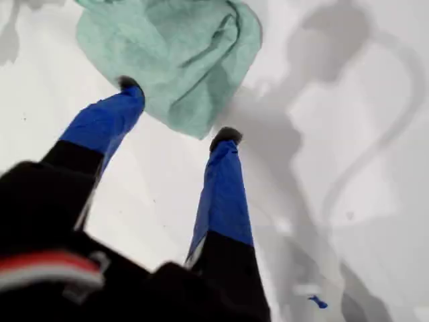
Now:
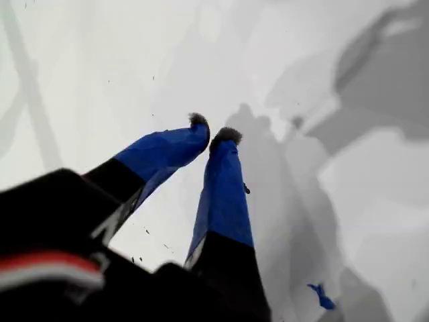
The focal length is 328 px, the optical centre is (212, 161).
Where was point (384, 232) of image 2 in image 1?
[328, 224]
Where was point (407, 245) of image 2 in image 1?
[342, 226]
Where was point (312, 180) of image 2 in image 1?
[278, 211]
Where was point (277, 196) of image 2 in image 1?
[264, 228]
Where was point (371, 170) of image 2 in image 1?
[305, 193]
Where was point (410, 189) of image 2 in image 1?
[328, 195]
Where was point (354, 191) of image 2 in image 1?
[302, 208]
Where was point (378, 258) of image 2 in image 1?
[332, 240]
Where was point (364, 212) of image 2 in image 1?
[313, 217]
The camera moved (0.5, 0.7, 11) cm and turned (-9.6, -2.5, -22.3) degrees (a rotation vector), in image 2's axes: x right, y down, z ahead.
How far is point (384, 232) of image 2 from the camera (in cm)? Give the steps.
In image 1: (328, 224)
Lens distortion: small
Corrected for the turn = (328, 224) rotated by (9.6, 2.5, 22.3) degrees = (319, 211)
Shift in x = 319 - 384 = -65 px
Pixels from centre = 319 - 212 = 107 px
Depth = (focal length * move right - pixels from centre * move ahead) / shift = (328 * 0.5 - 107 * 11) / (-65) = (164 - 1177) / (-65) = -1013 / (-65) = 15.6 cm
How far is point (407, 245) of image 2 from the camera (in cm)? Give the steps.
In image 1: (342, 226)
Lens distortion: small
Corrected for the turn = (342, 226) rotated by (9.6, 2.5, 22.3) degrees = (331, 218)
Shift in x = 331 - 407 = -76 px
Pixels from centre = 331 - 212 = 119 px
Depth = (focal length * move right - pixels from centre * move ahead) / shift = (328 * 0.5 - 119 * 11) / (-76) = (164 - 1309) / (-76) = -1145 / (-76) = 15.1 cm
